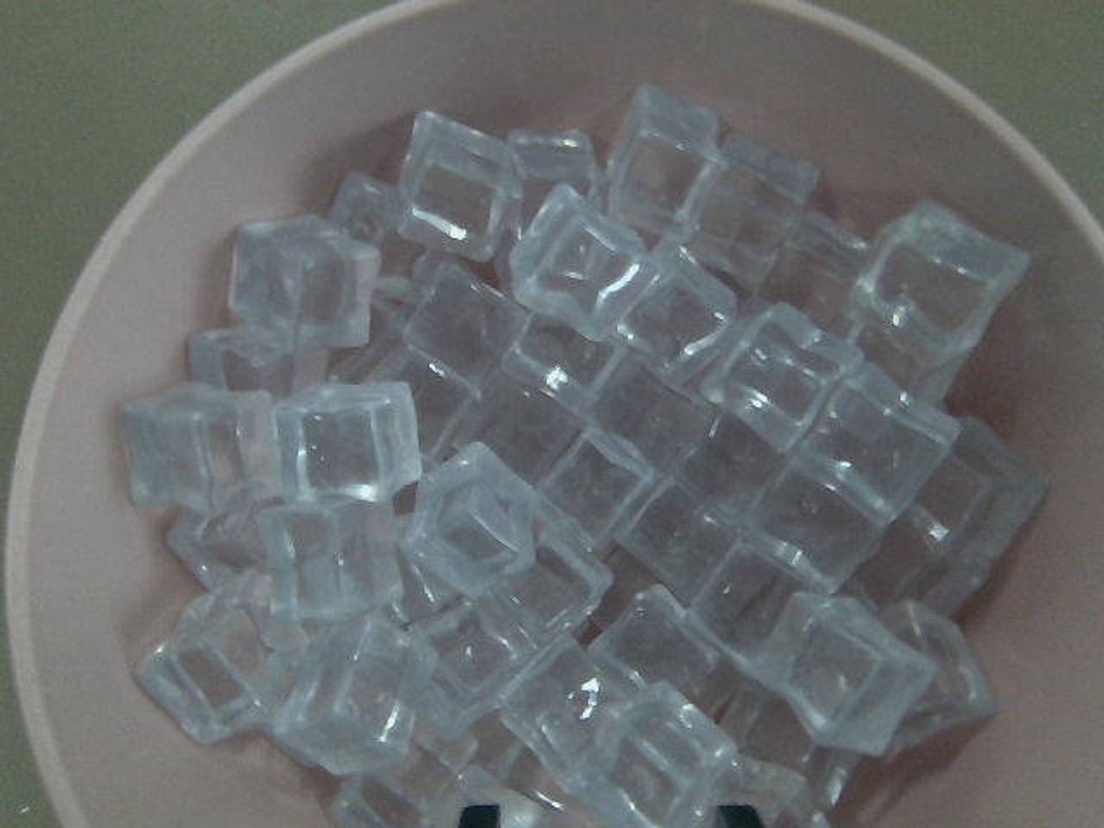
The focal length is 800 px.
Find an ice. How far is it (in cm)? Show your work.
Pixel: (347, 435)
Edge pixels: (279, 443), (417, 439)
Size in pixels = sqrt((417 - 279)^2 + (443 - 439)^2) = 138 px
True size ≈ 2.7 cm
Distance from the camera = focal length * true size / size in pixels = 800 * 2.7 / 138 = 15.7 cm
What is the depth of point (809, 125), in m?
0.171
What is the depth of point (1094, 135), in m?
0.251
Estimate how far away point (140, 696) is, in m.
0.147
